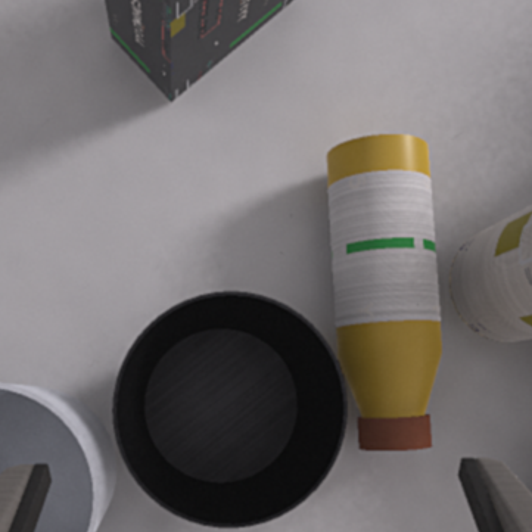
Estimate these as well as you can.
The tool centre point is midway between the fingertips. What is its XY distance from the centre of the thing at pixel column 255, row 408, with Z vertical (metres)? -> 0.010
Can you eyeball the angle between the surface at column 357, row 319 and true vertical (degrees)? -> 39
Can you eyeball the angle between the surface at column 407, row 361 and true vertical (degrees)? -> 71
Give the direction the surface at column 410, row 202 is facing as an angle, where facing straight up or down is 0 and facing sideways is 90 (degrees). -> 16
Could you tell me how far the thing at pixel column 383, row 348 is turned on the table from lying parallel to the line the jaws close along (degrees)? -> 88
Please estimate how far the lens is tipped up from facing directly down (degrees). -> 13
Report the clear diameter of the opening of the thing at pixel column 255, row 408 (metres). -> 0.079
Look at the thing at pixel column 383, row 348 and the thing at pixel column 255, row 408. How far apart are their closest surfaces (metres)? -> 0.015
